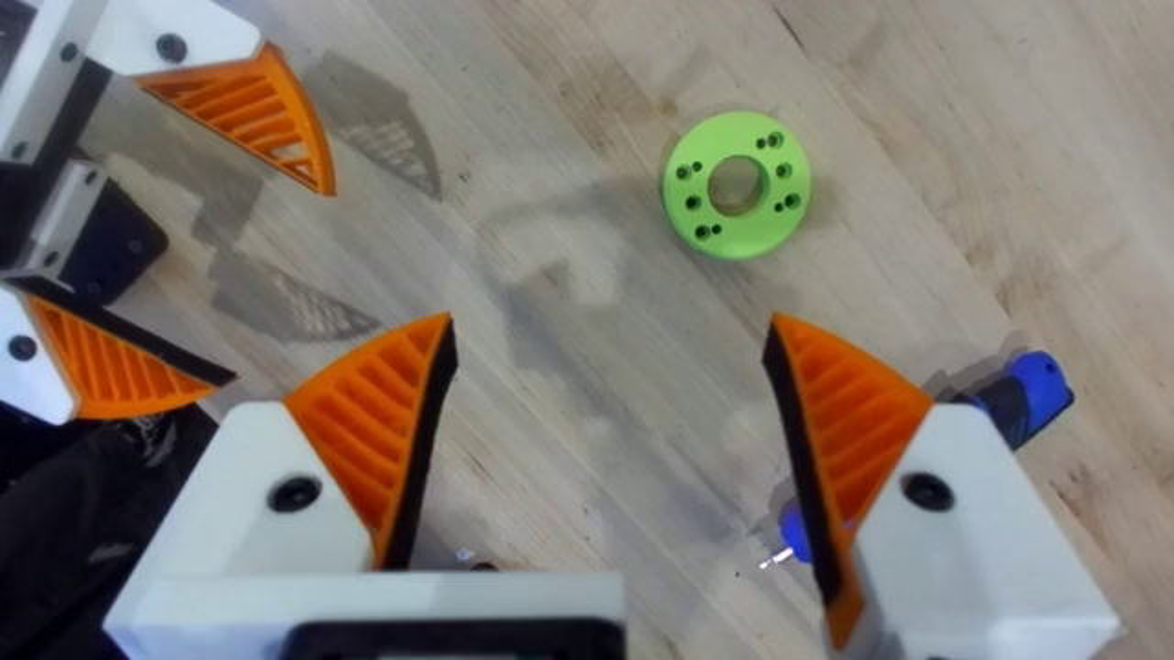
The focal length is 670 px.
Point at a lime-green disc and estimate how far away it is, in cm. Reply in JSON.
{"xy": [736, 184], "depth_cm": 43.2}
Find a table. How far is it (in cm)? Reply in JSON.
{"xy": [606, 440], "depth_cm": 46.7}
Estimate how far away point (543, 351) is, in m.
0.455
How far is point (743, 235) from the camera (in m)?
0.420
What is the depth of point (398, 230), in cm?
43.9
